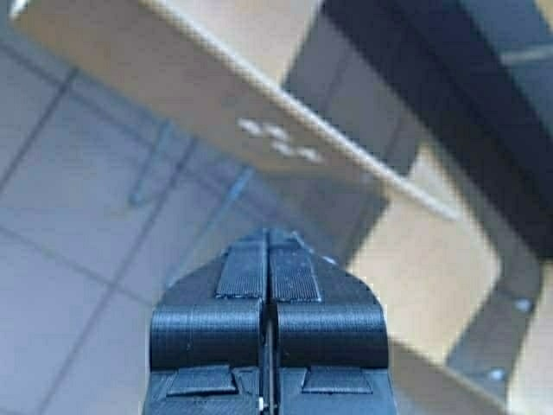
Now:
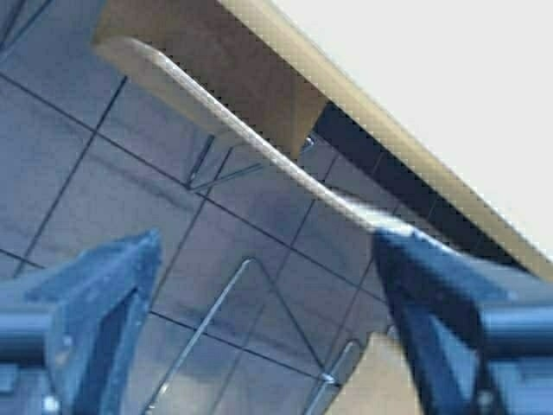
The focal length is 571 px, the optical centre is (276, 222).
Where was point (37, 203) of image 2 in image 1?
out of view
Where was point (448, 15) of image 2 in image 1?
out of view
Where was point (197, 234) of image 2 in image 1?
[148, 248]
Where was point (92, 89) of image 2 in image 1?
[29, 87]
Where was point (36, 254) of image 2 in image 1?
out of view
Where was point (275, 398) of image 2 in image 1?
out of view
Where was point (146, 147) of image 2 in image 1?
[90, 151]
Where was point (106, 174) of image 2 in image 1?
[46, 179]
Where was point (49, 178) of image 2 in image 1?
out of view
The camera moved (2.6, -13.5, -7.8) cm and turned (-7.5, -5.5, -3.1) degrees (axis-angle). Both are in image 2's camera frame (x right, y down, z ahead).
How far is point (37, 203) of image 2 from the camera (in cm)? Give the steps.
In image 1: out of view, so can't triangulate
Depth by eye ≈ 104.3 cm
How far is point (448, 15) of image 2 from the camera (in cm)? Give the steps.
In image 1: out of view, so can't triangulate
Depth by eye ≈ 57.3 cm
